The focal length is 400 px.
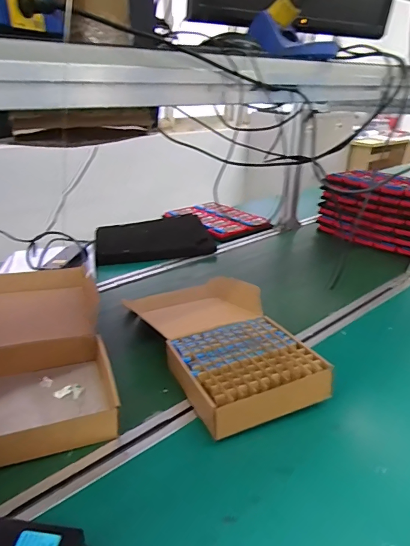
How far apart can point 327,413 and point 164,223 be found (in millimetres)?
863

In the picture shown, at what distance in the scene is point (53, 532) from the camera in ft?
1.311

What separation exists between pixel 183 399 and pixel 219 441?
0.099 m

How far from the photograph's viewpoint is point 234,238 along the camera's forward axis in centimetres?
127.0

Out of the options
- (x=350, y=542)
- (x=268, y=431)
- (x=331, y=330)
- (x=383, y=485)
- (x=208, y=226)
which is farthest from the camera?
(x=208, y=226)

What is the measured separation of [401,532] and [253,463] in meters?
0.176

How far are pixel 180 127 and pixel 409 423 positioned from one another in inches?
100.20

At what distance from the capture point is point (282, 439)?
1.876 ft

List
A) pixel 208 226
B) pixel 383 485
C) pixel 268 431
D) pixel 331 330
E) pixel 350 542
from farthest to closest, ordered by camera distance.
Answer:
1. pixel 208 226
2. pixel 331 330
3. pixel 268 431
4. pixel 383 485
5. pixel 350 542

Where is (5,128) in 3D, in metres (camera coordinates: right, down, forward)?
(-0.200, -0.145, 0.385)

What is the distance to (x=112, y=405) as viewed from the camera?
0.548m

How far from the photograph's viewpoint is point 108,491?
1.629ft

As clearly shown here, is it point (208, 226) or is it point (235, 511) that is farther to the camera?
point (208, 226)

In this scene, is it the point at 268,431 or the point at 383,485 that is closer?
the point at 383,485

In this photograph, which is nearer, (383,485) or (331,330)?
(383,485)

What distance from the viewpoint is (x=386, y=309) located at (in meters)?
0.959

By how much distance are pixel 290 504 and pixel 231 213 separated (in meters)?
1.121

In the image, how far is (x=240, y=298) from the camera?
0.797m

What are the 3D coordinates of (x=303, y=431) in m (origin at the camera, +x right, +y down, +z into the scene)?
(0.140, 0.226, 0.585)

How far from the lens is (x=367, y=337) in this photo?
2.642ft

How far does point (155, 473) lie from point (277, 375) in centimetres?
21.3

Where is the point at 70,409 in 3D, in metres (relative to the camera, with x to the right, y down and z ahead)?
(-0.207, 0.209, 0.612)

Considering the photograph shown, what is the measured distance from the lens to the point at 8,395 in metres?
0.620
